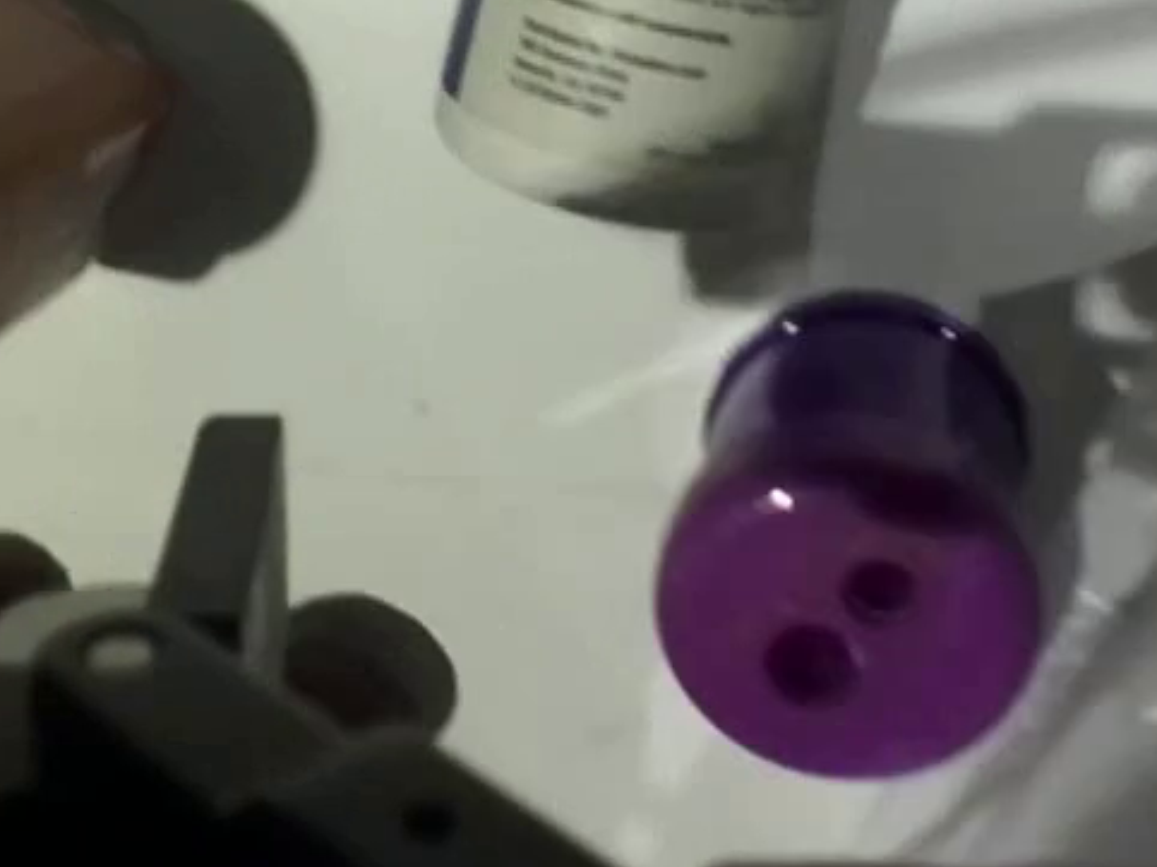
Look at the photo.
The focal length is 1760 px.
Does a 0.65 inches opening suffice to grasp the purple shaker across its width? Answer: no
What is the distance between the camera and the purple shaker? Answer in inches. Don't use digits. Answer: eight inches
